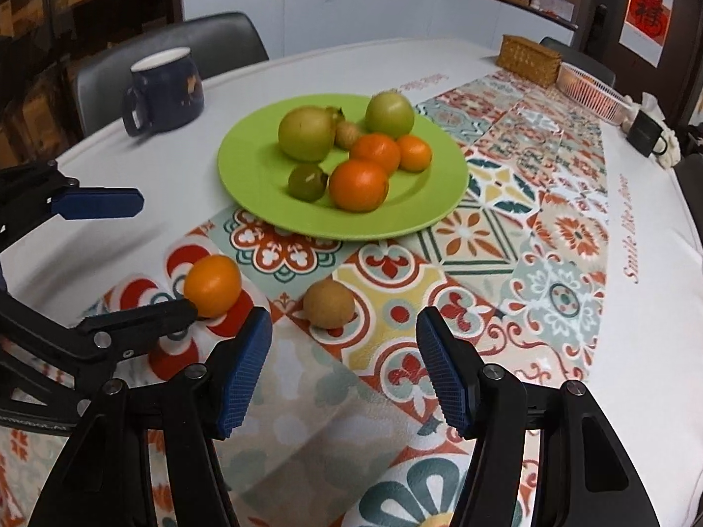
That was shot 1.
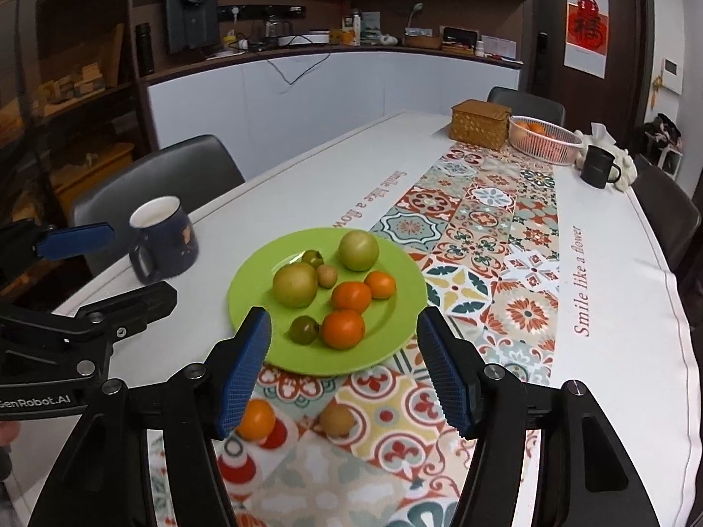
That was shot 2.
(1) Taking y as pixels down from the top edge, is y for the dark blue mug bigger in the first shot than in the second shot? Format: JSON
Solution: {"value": "no"}
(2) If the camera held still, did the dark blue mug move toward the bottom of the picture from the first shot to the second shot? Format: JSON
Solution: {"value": "yes"}
